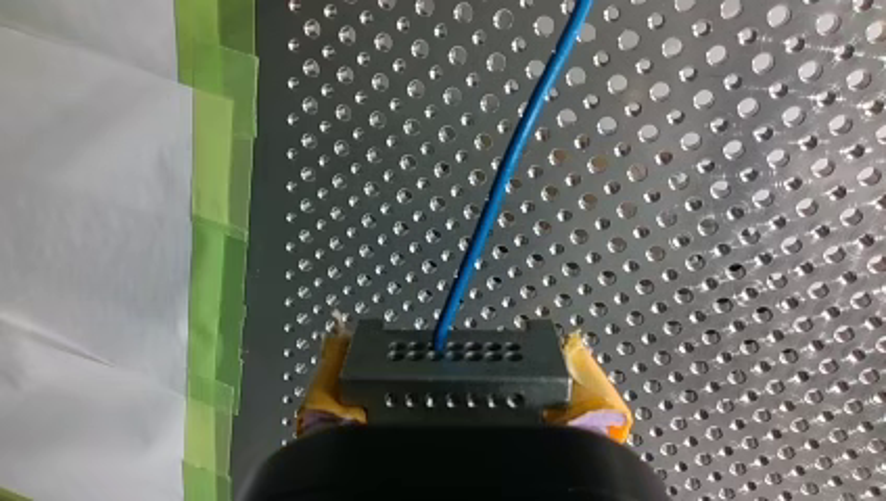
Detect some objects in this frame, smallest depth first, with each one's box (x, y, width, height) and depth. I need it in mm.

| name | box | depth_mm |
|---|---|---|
| green tape | [176, 0, 81, 501] | 350 |
| white paper sheet | [0, 27, 192, 474] | 412 |

